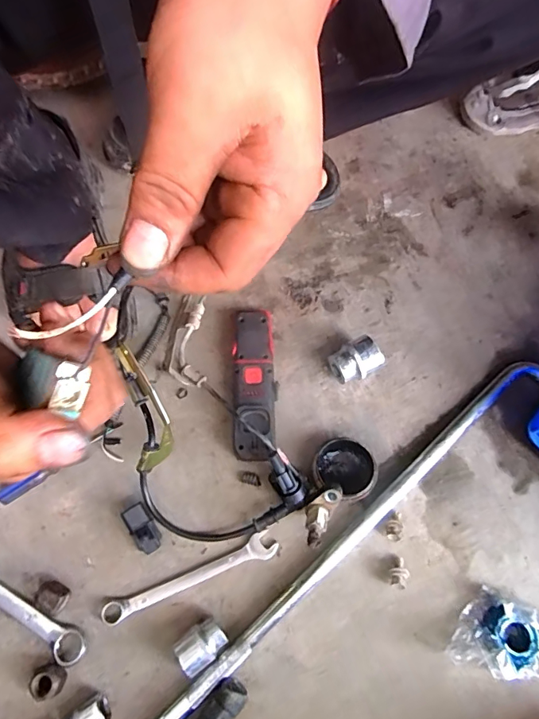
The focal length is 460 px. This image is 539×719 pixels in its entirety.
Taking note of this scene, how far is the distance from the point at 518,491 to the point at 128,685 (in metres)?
0.385

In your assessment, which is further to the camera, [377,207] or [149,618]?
[377,207]

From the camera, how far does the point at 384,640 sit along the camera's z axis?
0.392 m

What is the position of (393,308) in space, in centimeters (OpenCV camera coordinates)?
(13.6, -5.6, 50.8)

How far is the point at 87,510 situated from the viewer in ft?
1.369

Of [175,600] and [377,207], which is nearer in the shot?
[175,600]

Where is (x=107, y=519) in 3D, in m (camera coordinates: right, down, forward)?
(-0.145, 0.144, 0.415)

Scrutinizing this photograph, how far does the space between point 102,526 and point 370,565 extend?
0.243m

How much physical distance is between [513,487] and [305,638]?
0.783ft

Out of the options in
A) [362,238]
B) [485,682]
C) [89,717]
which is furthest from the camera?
[362,238]

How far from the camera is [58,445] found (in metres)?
0.177

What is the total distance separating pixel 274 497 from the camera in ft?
1.420

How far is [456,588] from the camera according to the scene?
40.9 centimetres

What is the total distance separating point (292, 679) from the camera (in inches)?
14.89

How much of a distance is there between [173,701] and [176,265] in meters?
0.368

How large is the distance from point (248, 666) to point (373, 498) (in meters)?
0.176

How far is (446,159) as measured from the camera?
1.941ft

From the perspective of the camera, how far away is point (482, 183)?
22.73 inches

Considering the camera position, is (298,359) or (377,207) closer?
(298,359)

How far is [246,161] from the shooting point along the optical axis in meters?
0.164

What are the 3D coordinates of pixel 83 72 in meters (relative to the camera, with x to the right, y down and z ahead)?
(-0.239, -0.370, 0.595)

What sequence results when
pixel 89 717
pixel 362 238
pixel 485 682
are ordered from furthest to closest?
pixel 362 238
pixel 485 682
pixel 89 717
